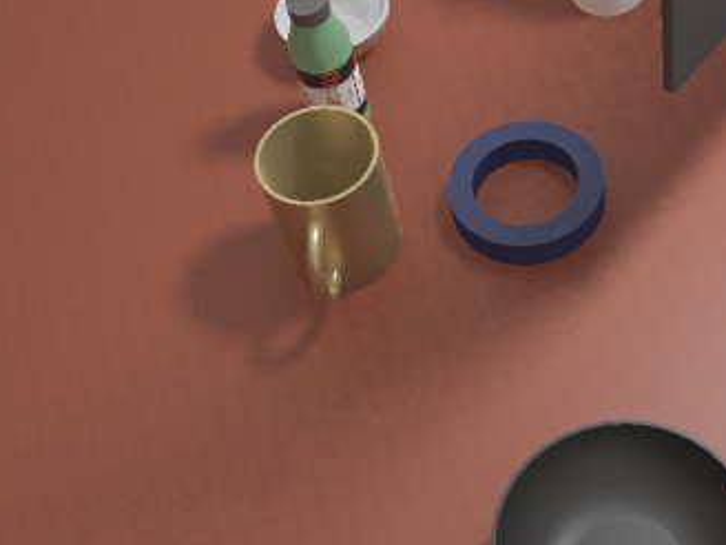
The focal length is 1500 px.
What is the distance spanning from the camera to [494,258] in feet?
3.408

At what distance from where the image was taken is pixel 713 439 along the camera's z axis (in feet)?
3.073

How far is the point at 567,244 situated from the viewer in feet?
3.361

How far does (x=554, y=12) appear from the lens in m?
1.163

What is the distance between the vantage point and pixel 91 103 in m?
1.195

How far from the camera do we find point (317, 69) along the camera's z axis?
1.061 metres

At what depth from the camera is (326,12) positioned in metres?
1.034
